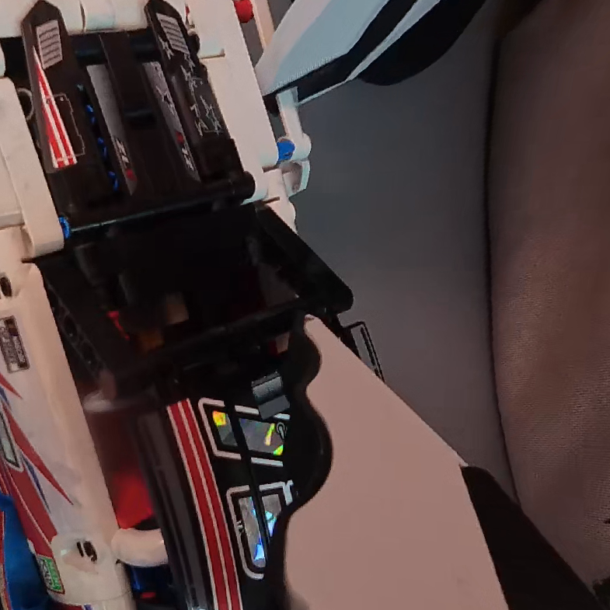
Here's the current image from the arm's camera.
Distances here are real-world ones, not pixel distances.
> Straight-line distance, the spot at pixel <516, 3> to the spot at pixel <522, 52>?
44 millimeters
> i need the depth for the spot at pixel <522, 52>
345 millimeters
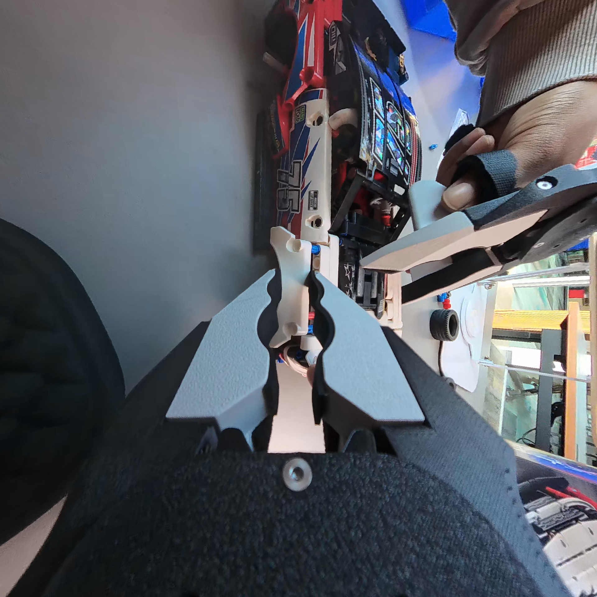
> Straight-line distance, the spot at pixel <373, 8> to the spot at pixel <487, 407>?
3522 millimeters
> i need the depth for the spot at pixel <487, 407>
2722 millimeters
